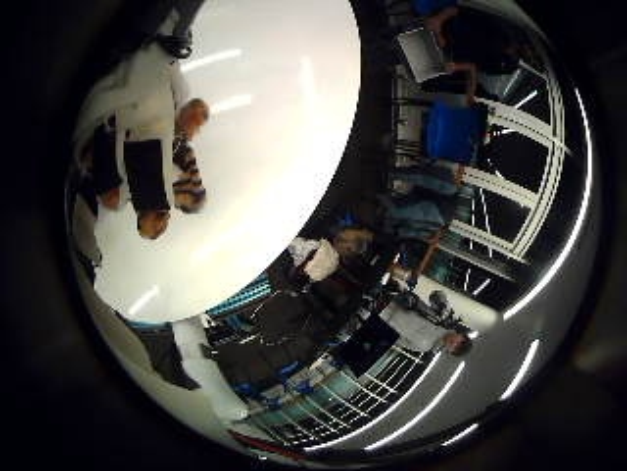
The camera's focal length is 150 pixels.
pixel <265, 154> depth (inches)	9
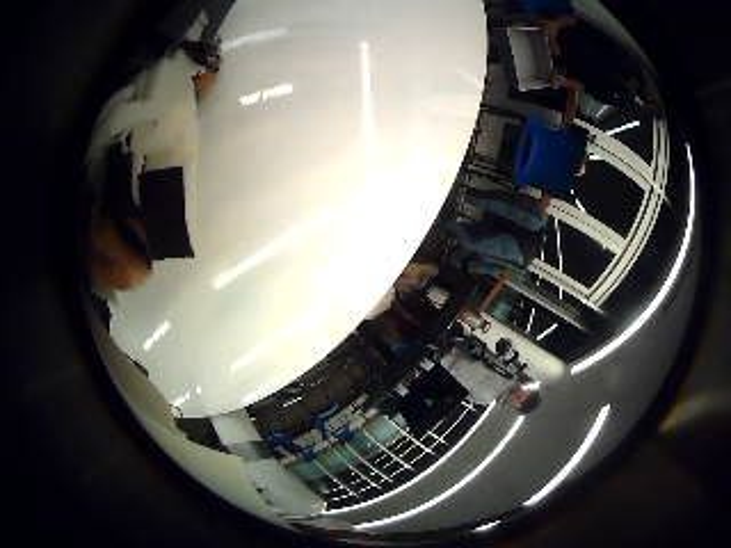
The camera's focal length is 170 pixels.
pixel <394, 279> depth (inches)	11
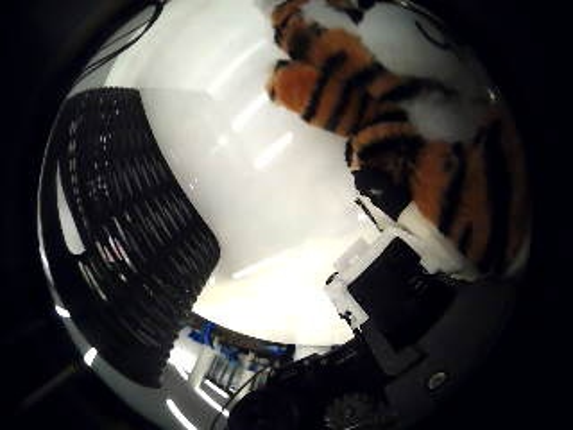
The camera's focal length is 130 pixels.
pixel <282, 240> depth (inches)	4
